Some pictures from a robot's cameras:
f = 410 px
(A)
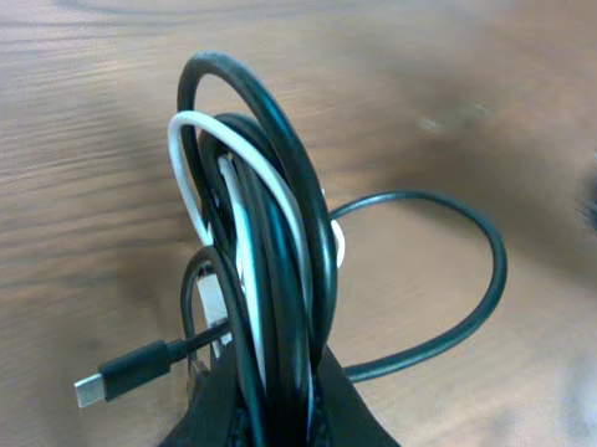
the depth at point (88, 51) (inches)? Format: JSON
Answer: {"answer_in": 11.9}
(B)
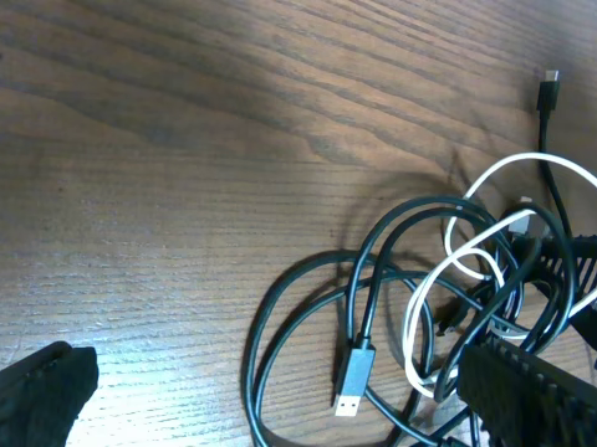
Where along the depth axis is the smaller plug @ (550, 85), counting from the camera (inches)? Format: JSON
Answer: {"answer_in": 11.9}
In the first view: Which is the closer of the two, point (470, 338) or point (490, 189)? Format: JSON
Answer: {"answer": "point (470, 338)"}
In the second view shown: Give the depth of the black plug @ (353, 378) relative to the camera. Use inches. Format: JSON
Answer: {"answer_in": 8.1}
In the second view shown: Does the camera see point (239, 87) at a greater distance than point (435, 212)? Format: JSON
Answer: {"answer": false}
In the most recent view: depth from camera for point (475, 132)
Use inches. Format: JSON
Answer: {"answer_in": 10.6}
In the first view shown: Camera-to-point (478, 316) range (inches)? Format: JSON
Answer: {"answer_in": 11.6}
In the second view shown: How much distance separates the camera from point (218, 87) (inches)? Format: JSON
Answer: {"answer_in": 7.1}
